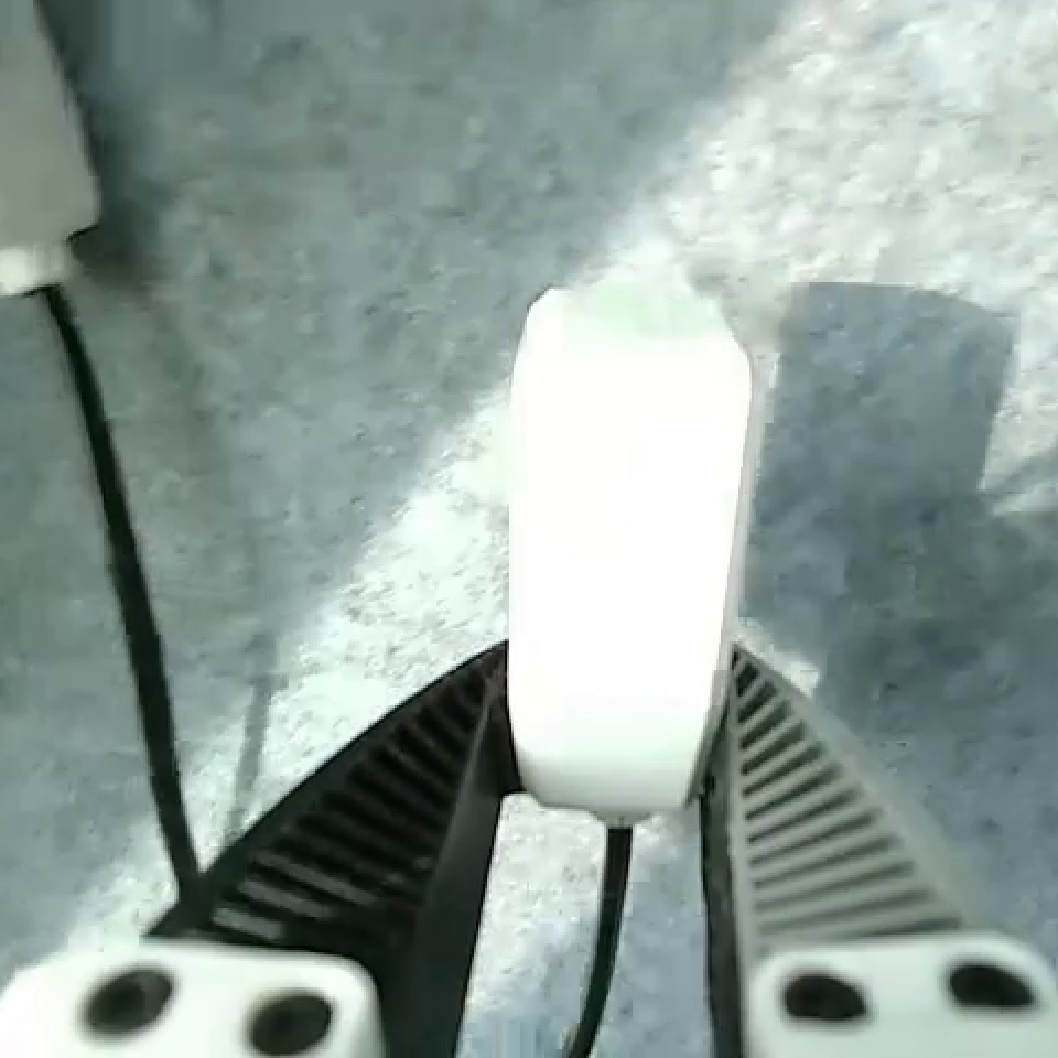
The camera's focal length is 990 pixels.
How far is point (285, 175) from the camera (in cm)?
15.9
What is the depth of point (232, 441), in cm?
17.4
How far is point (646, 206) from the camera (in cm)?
15.5
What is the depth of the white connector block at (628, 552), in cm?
10.6
